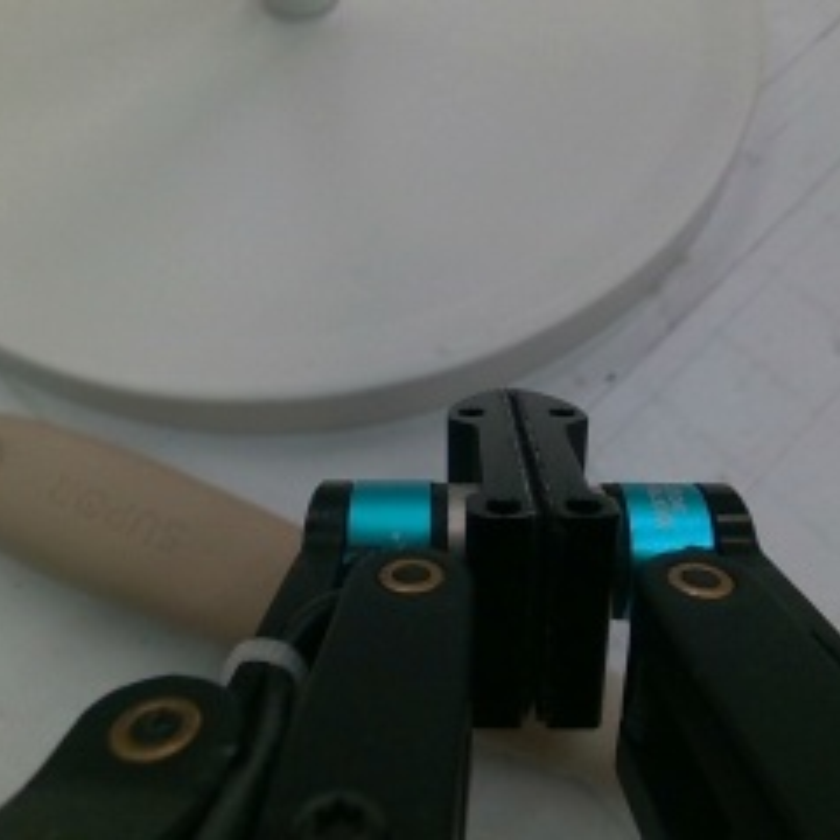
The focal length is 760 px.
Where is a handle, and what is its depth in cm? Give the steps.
Position in the image: (110, 519)
Opposite edges: (66, 576), (119, 450)
Size in pixels = sqrt((119 - 66)^2 + (576 - 450)^2) = 137 px
Physical size ≈ 2.1 cm
Depth = focal length * physical size / size in pixels = 760 * 2.1 / 137 = 11.6 cm
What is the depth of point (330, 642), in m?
0.063
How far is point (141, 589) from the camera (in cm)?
11.8
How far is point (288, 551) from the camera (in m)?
0.118
